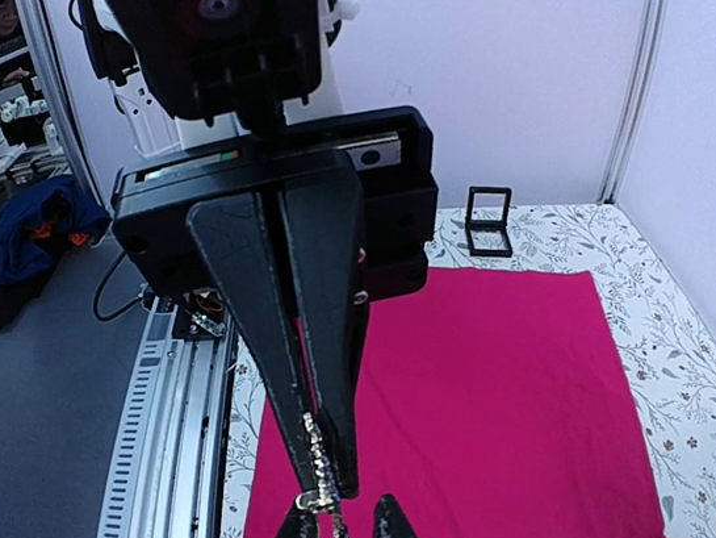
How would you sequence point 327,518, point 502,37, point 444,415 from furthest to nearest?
point 502,37 > point 444,415 > point 327,518

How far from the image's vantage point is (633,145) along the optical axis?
73.9 cm

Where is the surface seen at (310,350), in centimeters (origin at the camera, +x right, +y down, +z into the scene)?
(-1.1, 1.8, 9.9)

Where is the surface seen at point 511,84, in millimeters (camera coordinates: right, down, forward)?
(262, -311, 688)

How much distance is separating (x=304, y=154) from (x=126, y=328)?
0.574 m

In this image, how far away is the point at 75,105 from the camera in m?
0.619

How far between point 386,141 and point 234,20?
2.72 inches

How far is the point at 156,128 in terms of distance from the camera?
44.1 centimetres

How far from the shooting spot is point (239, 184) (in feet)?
0.375

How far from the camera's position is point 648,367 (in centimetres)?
51.3

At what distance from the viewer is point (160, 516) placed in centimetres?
38.9

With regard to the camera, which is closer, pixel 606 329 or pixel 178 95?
pixel 178 95

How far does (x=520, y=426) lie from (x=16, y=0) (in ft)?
3.023

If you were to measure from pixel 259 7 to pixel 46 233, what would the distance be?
817 millimetres

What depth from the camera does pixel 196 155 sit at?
0.411 ft

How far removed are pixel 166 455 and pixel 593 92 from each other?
0.875 m

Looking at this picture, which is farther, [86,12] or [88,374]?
[88,374]

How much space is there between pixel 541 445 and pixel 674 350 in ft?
0.915

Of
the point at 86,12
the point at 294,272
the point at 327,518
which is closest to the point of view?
the point at 327,518

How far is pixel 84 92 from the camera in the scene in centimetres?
60.9

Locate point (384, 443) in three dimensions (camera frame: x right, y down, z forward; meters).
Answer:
(0.029, 0.188, 0.459)

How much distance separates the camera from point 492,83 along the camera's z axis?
68.4 centimetres
